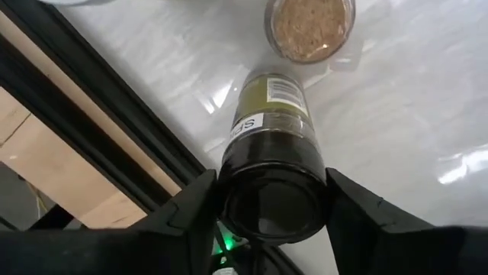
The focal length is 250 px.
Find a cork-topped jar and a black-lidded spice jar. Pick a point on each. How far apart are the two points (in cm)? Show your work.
Cork-topped jar: pixel (309, 27), depth ≈ 10.4 cm
Black-lidded spice jar: pixel (272, 160), depth ≈ 8.3 cm
Offset in the image plane ≈ 5.7 cm
Depth offset = 10.4 - 8.3 = 2.1 cm
Total distance = √(offset in the image plane² + depth offset²) = √(5.7² + 2.1²) = 6.1 cm
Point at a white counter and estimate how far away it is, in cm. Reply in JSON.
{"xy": [396, 99], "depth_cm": 17.3}
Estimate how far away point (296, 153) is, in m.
0.09
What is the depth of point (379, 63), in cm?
16.3
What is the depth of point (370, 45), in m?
0.16
